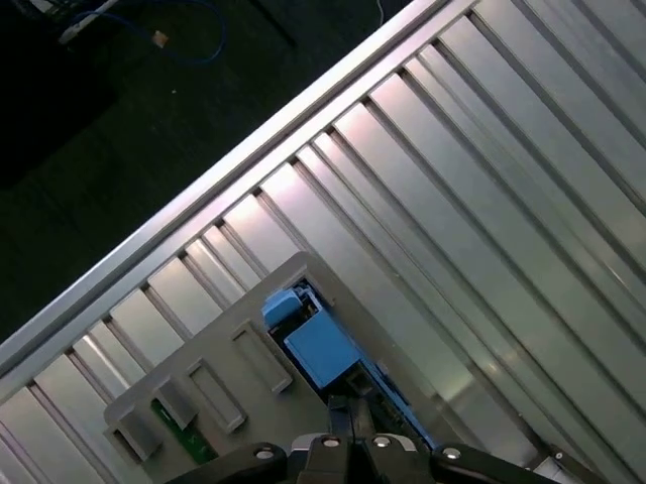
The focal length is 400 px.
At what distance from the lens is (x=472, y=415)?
32.3 centimetres

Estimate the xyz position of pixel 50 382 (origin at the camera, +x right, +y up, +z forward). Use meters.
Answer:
(-0.217, -0.108, 0.315)

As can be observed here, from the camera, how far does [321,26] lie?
1177 mm

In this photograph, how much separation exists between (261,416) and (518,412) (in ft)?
0.684

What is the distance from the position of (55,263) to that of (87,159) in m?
0.311

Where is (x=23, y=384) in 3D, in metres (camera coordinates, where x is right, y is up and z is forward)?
(-0.240, -0.110, 0.316)

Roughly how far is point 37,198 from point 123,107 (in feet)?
1.175

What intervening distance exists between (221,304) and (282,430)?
110mm

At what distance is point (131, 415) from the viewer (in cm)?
30.1

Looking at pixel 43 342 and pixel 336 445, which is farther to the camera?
pixel 43 342

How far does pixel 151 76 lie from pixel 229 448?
1165mm

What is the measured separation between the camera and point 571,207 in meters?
0.334

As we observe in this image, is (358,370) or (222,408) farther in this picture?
(222,408)

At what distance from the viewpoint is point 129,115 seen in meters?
1.154

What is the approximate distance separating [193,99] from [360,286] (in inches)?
40.89

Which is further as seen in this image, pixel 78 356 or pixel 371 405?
pixel 78 356

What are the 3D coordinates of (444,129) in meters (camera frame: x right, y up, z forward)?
(0.102, 0.099, 0.335)

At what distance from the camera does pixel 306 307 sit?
0.179 metres

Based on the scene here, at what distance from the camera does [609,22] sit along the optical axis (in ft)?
1.113

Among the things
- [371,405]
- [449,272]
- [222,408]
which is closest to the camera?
[371,405]

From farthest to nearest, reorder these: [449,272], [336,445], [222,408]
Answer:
[449,272] → [222,408] → [336,445]

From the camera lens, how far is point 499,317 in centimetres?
32.9

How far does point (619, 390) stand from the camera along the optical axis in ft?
1.076
